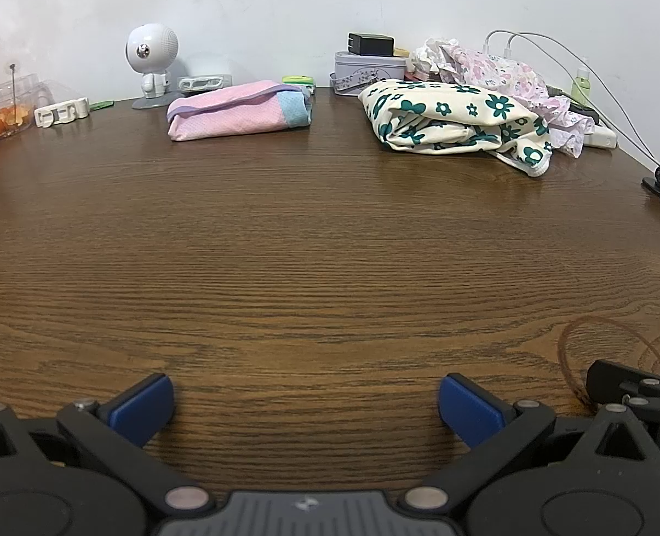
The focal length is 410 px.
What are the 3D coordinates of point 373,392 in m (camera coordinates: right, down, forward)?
(0.018, 0.051, 0.161)

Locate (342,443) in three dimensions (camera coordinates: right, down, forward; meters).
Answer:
(0.005, 0.065, 0.141)

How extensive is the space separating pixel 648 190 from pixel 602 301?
0.996ft

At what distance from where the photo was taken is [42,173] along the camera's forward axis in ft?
1.143

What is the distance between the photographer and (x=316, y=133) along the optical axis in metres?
0.420

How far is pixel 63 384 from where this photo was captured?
149 millimetres

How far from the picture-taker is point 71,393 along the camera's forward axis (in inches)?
5.76

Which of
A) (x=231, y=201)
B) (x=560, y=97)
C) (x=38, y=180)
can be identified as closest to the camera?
(x=231, y=201)

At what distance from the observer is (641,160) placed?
2.191 ft

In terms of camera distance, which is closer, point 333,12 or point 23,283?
point 23,283

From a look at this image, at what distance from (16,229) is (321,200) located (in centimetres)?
24.9

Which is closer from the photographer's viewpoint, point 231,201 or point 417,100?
point 231,201

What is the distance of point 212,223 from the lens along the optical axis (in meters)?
0.261

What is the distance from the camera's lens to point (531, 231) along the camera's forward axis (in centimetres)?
27.2

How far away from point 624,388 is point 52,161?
525 mm

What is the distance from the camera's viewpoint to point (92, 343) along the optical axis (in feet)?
0.561

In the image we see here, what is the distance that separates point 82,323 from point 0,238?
6.21 inches

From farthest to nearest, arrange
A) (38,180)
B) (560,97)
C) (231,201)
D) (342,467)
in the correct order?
(560,97) → (38,180) → (231,201) → (342,467)

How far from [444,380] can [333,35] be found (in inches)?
24.11

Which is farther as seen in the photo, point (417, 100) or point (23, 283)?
point (417, 100)

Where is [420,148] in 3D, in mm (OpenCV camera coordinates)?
(88, -115, 375)

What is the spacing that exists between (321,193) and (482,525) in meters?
0.271

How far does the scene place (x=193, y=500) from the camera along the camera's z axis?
0.058m
